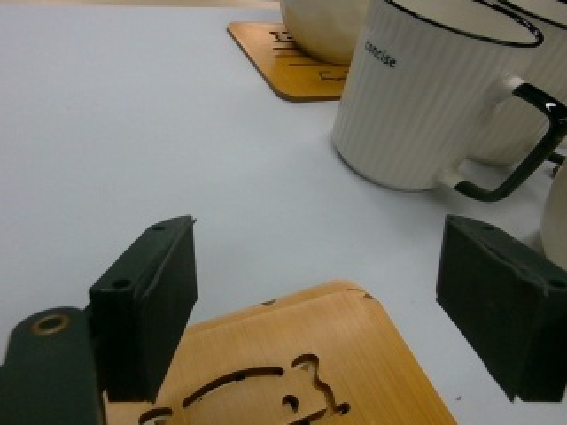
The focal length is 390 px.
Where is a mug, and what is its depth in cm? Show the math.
Pixel: (445, 52)
Edge pixels: (350, 69), (566, 132)
Span in the image = √((566 − 350)² + (132 − 69)²) = 225 px
Physical span ≈ 11.1 cm
Depth = focal length × physical span ÷ span in the image = 390 × 11.1 ÷ 225 = 19.2 cm
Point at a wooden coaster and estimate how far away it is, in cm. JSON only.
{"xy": [307, 80], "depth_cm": 31.1}
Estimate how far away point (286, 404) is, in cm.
13.2
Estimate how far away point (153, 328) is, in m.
0.072
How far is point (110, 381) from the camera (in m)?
0.070
